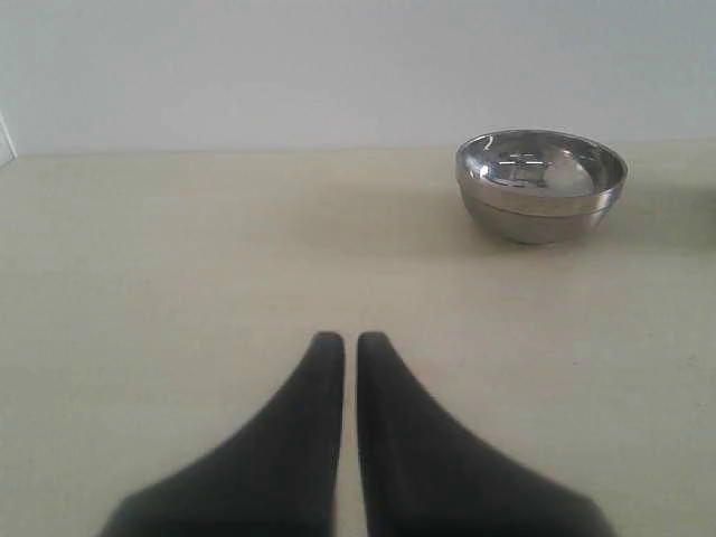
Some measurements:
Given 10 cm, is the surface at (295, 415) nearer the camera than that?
yep
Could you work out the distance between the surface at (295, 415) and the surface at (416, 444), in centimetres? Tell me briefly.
Measured in 3D, the distance from the surface at (295, 415) to the surface at (416, 444) is 1.9 cm.
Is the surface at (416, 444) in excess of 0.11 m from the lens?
nope
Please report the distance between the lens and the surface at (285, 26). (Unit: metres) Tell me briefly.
Measured from the camera, the surface at (285, 26) is 0.616 m away.
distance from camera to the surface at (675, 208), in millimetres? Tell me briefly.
Along the camera's viewing axis, the surface at (675, 208) is 544 mm out.
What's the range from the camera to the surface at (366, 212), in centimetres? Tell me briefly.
The surface at (366, 212) is at a depth of 56.2 cm.
